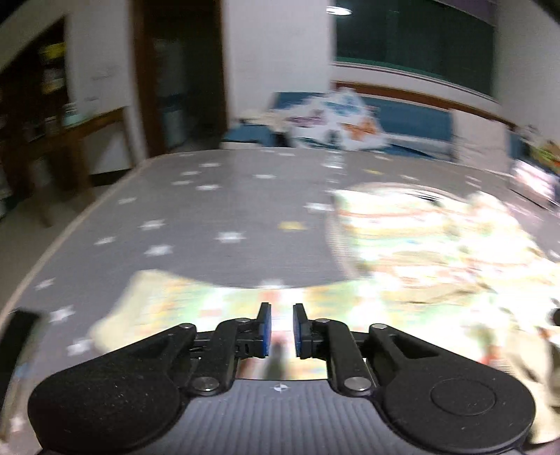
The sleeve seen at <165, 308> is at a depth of 8.4 in.
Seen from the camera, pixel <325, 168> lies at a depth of 18.7 in.
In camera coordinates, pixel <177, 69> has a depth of 114.7 in.
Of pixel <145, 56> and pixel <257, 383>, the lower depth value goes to pixel <257, 383>.
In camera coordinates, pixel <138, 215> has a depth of 14.1 in.
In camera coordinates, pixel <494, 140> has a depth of 55.2 in.
